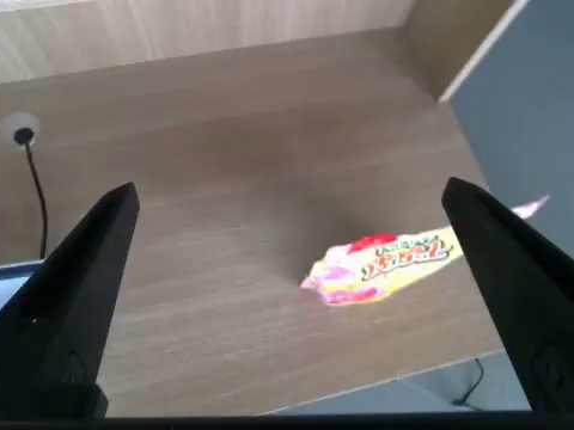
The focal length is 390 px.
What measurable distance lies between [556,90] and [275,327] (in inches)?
70.43

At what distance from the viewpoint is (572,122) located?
5.352 feet

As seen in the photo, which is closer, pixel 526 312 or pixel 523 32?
pixel 526 312

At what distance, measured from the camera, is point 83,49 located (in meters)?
0.460

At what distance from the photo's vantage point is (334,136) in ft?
1.765

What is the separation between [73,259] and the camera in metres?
0.083

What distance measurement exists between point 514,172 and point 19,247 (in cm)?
159.3

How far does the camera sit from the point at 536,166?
1538mm

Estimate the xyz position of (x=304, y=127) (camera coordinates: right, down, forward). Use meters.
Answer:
(0.023, -0.121, 0.536)

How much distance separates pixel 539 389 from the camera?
0.085 meters

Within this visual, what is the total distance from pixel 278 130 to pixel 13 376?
489mm

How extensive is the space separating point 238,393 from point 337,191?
0.269 m

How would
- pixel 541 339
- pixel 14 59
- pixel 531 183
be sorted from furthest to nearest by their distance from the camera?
1. pixel 531 183
2. pixel 14 59
3. pixel 541 339

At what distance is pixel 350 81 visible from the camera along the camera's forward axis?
1.887 ft

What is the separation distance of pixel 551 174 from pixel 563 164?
77 mm

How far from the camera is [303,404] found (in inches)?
16.38

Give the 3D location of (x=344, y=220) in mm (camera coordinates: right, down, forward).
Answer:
(72, 7, 497)

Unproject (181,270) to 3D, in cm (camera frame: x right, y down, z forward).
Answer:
(-12.3, 6.4, 44.3)

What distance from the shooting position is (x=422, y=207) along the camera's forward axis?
0.520 metres

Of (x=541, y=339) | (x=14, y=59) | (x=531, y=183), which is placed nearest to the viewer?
(x=541, y=339)

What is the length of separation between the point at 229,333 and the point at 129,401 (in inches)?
4.80

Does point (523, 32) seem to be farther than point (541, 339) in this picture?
Yes

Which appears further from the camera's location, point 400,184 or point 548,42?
point 548,42
